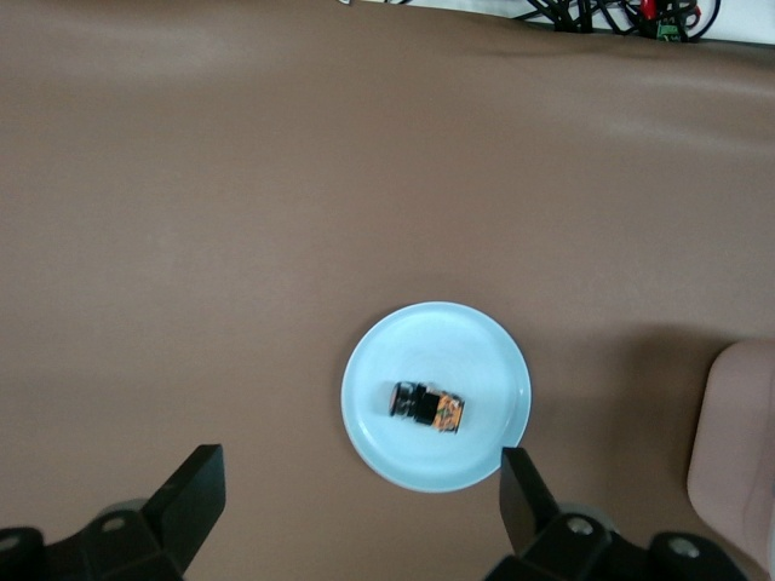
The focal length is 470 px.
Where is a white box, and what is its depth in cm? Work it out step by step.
Location: (739, 460)
Edge pixels: (730, 346), (730, 541)
Apparent size = 541 − 346 = 195 px
Actual size ≈ 17.8 cm
Depth = focal length × actual size / apparent size = 470 × 17.8 / 195 = 42.9 cm
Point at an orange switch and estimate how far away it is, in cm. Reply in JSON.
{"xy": [429, 407], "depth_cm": 44.7}
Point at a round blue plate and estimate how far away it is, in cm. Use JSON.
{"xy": [400, 352], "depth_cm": 47.4}
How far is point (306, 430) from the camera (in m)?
0.474
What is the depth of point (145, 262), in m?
0.470
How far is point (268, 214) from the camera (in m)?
0.476
